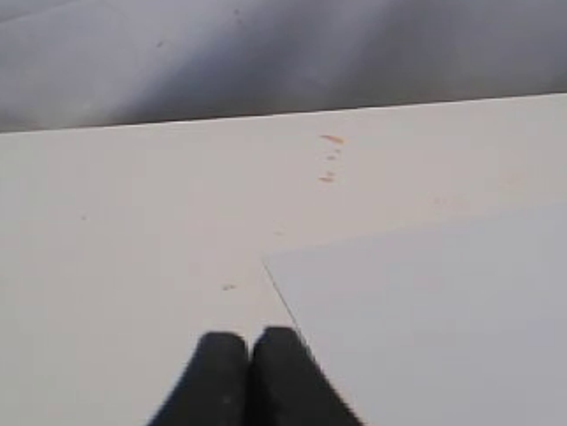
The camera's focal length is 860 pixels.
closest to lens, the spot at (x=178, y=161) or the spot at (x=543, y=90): the spot at (x=178, y=161)
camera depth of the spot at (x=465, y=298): 48.4 cm
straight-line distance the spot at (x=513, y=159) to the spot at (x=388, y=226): 13.4 cm
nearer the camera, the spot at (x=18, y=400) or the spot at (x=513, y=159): the spot at (x=18, y=400)
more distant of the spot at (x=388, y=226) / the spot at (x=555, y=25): the spot at (x=555, y=25)
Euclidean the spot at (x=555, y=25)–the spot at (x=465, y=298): 46.2 cm
